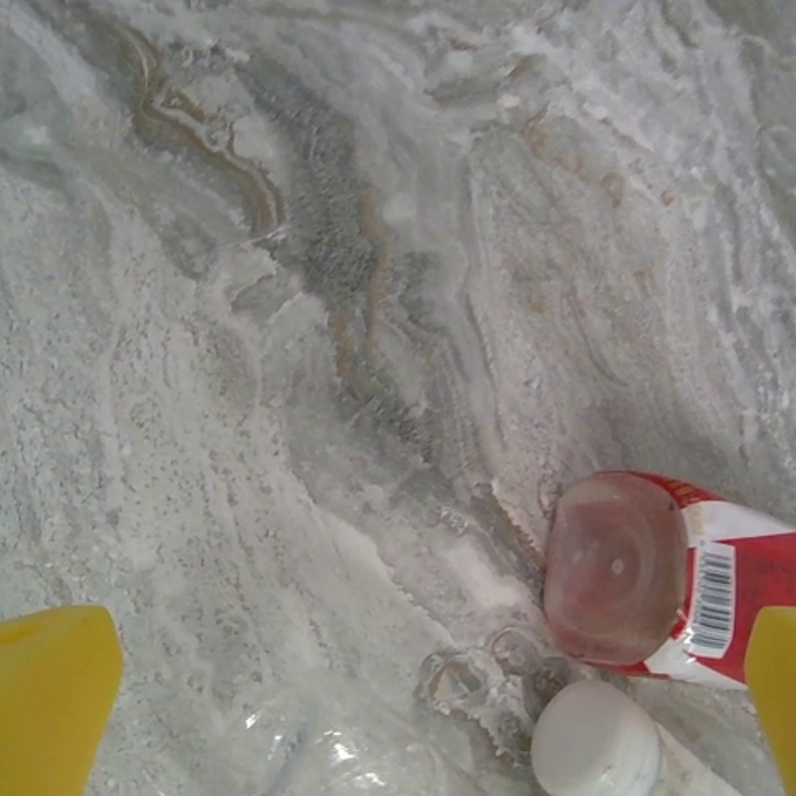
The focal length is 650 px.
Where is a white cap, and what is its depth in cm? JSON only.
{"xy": [597, 745], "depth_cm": 20.2}
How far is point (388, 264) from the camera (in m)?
0.230
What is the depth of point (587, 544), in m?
0.221
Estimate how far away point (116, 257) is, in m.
0.188
